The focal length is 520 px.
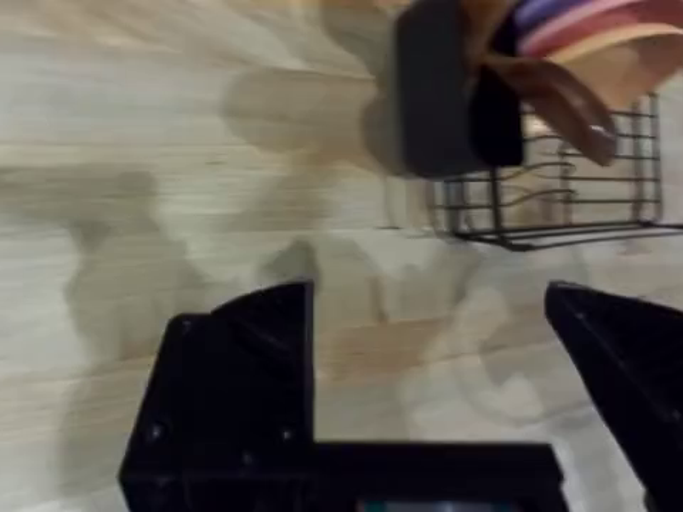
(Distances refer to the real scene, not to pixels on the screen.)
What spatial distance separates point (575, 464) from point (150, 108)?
61.2 cm

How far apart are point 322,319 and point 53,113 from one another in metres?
0.26

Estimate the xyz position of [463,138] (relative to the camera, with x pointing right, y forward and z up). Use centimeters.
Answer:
(8.8, 38.4, 8.6)

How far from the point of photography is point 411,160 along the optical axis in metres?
0.46

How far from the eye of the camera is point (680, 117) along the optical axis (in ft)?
2.51

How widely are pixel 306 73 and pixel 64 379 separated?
311mm

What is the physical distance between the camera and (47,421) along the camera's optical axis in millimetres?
345

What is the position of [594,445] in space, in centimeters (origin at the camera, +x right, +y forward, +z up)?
(31.1, 65.4, -23.4)

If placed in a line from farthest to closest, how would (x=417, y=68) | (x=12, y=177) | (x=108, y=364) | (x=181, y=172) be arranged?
(x=417, y=68)
(x=181, y=172)
(x=108, y=364)
(x=12, y=177)

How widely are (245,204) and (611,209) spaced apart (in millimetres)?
492

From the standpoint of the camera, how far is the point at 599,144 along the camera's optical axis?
28.9 cm

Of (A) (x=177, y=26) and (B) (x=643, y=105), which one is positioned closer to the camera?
(A) (x=177, y=26)

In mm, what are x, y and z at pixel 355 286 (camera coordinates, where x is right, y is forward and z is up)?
(12, 475, -28)

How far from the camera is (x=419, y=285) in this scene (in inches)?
20.24

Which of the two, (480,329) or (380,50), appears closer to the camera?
(380,50)

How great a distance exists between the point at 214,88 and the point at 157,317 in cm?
18.5

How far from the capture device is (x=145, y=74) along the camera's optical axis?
15.01 inches

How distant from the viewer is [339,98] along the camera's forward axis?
1.541ft

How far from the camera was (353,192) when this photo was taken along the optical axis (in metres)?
0.48

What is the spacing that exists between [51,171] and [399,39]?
0.989 feet

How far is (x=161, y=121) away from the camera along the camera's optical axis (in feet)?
1.27

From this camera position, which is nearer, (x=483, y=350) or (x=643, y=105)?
(x=483, y=350)

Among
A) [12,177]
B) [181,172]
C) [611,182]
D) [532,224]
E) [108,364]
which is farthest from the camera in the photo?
[611,182]
